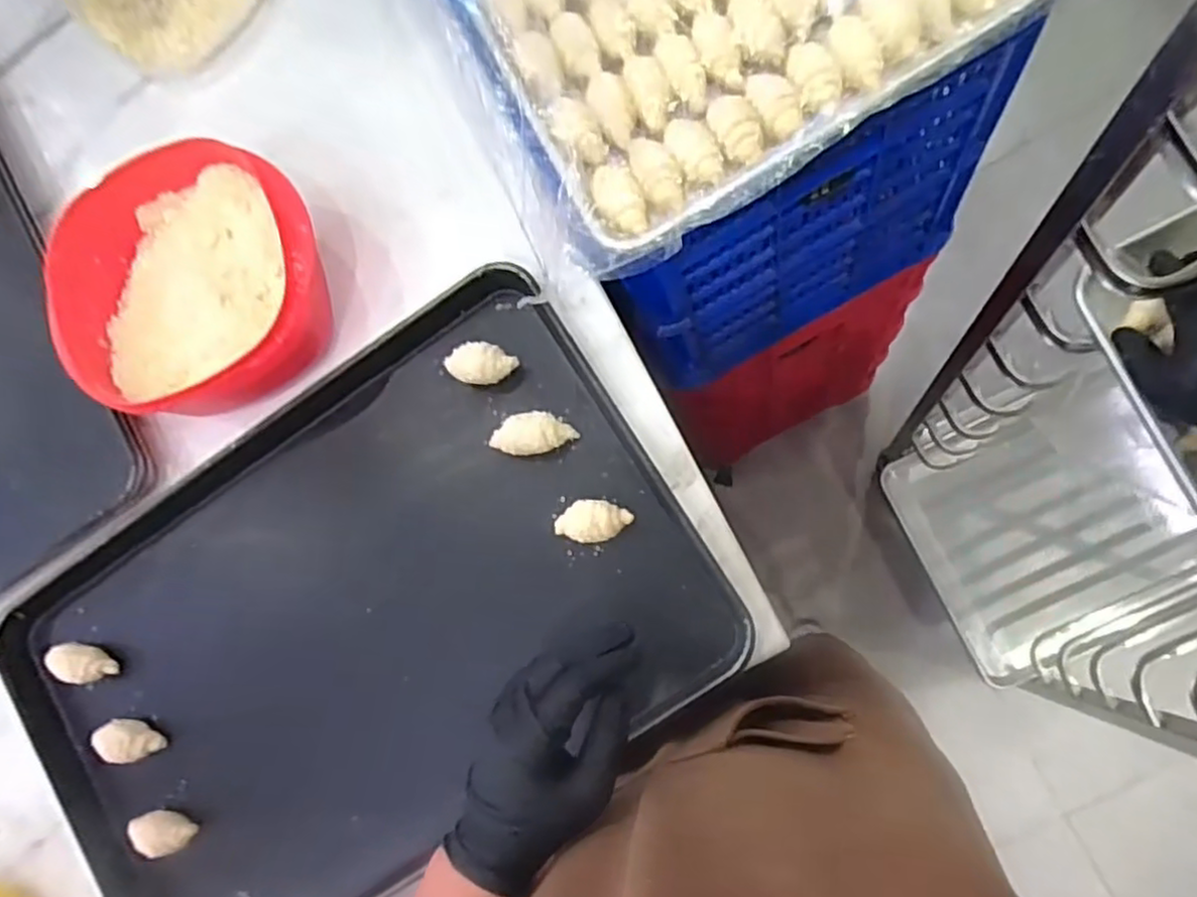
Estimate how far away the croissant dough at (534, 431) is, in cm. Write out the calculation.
Edges: (489, 445), (577, 431)
True size ≈ 7.5 cm
Apparent size = √((577 - 489)² + (445 - 431)²) = 89 px
Focal length ≈ 700 px
Distance from the camera = focal length × true size / apparent size = 700 × 7.5 / 89 = 59.0 cm
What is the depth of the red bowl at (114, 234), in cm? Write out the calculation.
Edges: (43, 280), (327, 280)
True size ≈ 24.4 cm
Apparent size = 327 - 43 = 284 px
Distance from the camera = focal length × true size / apparent size = 700 × 24.4 / 284 = 60.1 cm
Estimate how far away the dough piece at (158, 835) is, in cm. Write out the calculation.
Edges: (126, 833), (198, 833)
True size ≈ 6.4 cm
Apparent size = 198 - 126 = 72 px
Distance from the camera = focal length × true size / apparent size = 700 × 6.4 / 72 = 62.2 cm
